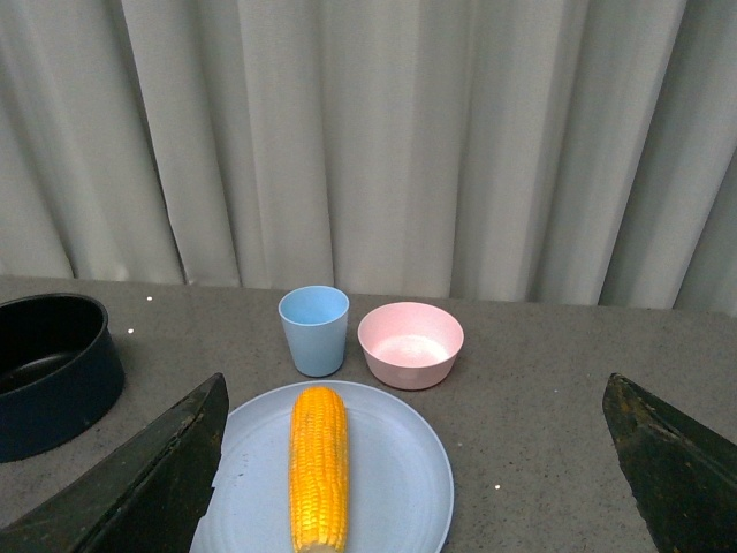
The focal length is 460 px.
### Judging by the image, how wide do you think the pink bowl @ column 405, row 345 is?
Approximately 0.114m.

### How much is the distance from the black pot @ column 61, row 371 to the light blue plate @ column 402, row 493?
Approximately 0.327m.

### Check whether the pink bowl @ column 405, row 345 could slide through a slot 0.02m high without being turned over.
No.

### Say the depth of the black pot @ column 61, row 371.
Approximately 0.417m.

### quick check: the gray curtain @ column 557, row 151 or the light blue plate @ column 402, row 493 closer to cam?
The light blue plate.

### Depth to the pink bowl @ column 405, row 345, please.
Approximately 0.572m.

